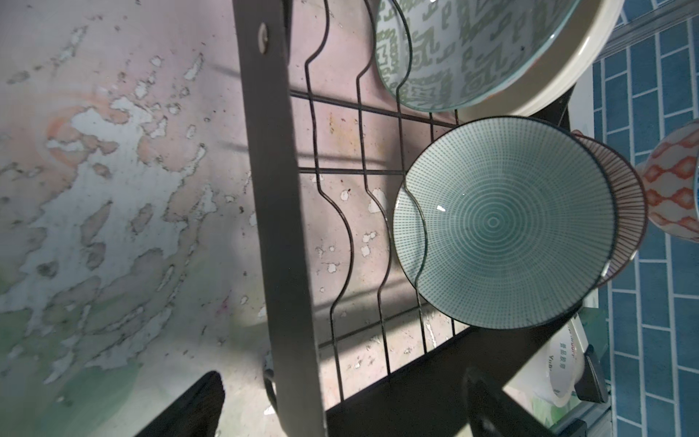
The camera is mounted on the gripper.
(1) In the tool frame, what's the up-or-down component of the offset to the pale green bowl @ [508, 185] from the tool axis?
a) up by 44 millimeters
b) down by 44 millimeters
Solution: a
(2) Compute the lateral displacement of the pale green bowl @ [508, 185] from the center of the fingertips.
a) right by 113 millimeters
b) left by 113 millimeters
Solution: a
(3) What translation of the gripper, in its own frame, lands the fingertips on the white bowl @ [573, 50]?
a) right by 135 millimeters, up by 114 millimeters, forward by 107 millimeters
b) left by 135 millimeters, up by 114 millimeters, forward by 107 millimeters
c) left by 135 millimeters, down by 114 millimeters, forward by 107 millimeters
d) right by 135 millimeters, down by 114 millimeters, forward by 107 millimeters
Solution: a
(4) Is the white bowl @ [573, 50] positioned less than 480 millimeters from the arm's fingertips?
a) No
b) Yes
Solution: b
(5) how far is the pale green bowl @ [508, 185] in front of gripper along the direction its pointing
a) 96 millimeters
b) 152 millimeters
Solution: a
